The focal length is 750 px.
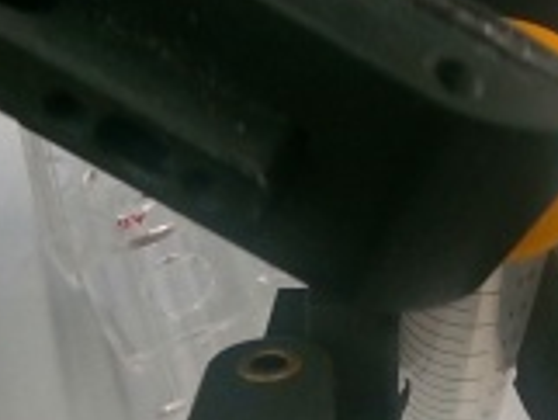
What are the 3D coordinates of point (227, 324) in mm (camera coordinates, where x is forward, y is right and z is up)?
(208, -13, -31)

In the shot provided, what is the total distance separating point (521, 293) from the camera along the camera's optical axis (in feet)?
0.311

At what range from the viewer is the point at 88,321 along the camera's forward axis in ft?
0.743

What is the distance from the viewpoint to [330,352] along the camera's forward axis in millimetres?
86

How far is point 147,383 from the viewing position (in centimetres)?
20.8

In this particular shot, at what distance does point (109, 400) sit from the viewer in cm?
20.8

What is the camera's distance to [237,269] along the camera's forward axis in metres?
0.213

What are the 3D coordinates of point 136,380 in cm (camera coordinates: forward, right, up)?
(20.9, -3.8, -4.6)

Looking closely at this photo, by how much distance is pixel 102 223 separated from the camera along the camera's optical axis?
0.155m

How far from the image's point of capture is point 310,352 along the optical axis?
0.278ft

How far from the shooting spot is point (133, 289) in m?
0.214

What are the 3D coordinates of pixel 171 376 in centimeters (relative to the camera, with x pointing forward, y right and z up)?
(20.6, -2.8, -4.5)

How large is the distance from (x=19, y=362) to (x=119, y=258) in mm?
86
